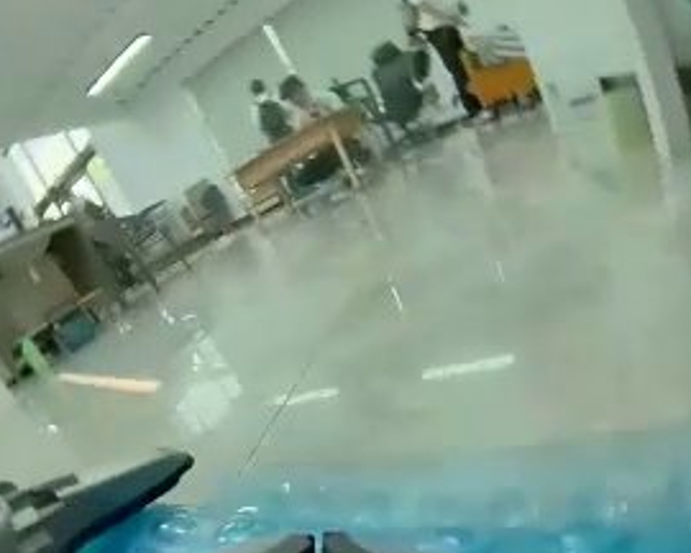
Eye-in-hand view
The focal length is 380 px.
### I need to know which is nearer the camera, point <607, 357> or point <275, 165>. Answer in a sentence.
Depth-wise, of point <607, 357> and point <275, 165>, the nearer is point <607, 357>.

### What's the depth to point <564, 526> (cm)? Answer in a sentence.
Along the camera's viewing axis, point <564, 526> is 14.0 centimeters out.

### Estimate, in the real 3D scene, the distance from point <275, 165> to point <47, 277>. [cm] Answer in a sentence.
Point <275, 165> and point <47, 277> sit about 156.5 centimeters from each other.

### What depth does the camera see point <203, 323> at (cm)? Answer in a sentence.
The estimated depth of point <203, 323> from the camera is 82.2 centimeters.

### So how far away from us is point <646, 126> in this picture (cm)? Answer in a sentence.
Measured from the camera, point <646, 126> is 62.6 centimeters away.

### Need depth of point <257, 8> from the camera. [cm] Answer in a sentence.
The scene depth at point <257, 8> is 432.0 centimeters.

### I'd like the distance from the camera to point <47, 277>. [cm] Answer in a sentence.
Point <47, 277> is at a depth of 200.4 centimeters.

